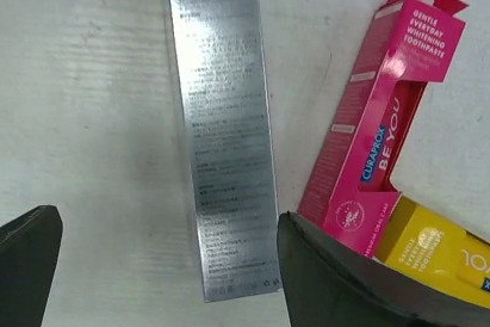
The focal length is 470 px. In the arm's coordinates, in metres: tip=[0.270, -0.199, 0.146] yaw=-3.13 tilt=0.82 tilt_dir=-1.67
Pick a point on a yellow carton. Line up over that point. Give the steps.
Yellow carton: at (425, 246)
Where the gripper would land: (152, 183)
Offset right in the picture ≈ 0.149 m
Offset up in the picture ≈ -0.033 m
Picture right, in the arm's axes = (cos(yaw), sin(yaw)) = (cos(-3.13), sin(-3.13)) = (-1.000, -0.012)
Picture up, in the arm's axes = (-sin(yaw), cos(yaw)) = (0.012, -1.000)
Move = offset right × picture right + offset up × picture up = 0.149 × (-1.000, -0.012) + (-0.033) × (0.012, -1.000) = (-0.149, 0.031) m
New position = tip + move = (0.270, -0.199) + (-0.149, 0.031) = (0.121, -0.168) m
Length of the move = √((-0.149)² + 0.031²) = 0.152 m
Lined up to begin with (within 0.02 m)? 0.152 ≥ 0.02, so no
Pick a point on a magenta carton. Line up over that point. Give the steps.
Magenta carton: at (414, 34)
Where the gripper would land: (152, 183)
Offset right in the picture ≈ 0.132 m
Offset up in the picture ≈ 0.079 m
Picture right, in the arm's axes = (cos(yaw), sin(yaw)) = (cos(-3.13), sin(-3.13)) = (-1.000, -0.012)
Picture up, in the arm's axes = (-sin(yaw), cos(yaw)) = (0.012, -1.000)
Move = offset right × picture right + offset up × picture up = 0.132 × (-1.000, -0.012) + 0.079 × (0.012, -1.000) = (-0.131, -0.081) m
New position = tip + move = (0.270, -0.199) + (-0.131, -0.081) = (0.139, -0.280) m
Length of the move = √((-0.131)² + (-0.081)²) = 0.154 m
Lined up to begin with (within 0.02 m)? 0.154 ≥ 0.02, so no
